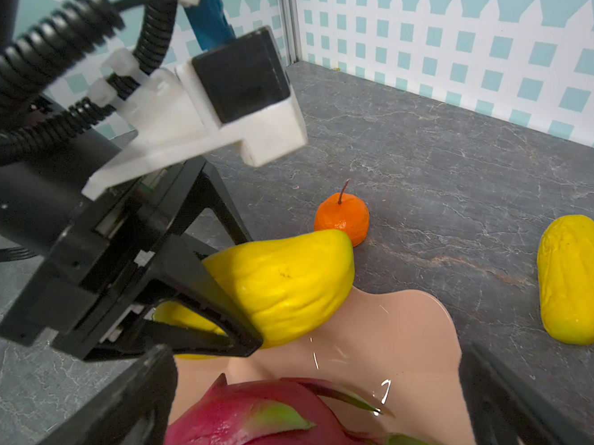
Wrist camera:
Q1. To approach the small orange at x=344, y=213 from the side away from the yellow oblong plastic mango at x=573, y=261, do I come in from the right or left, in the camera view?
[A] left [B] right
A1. A

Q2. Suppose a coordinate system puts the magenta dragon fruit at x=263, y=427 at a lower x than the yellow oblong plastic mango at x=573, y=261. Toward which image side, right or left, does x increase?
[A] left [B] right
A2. B

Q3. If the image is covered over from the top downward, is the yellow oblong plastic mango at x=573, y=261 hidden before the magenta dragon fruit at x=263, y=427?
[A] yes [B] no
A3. A

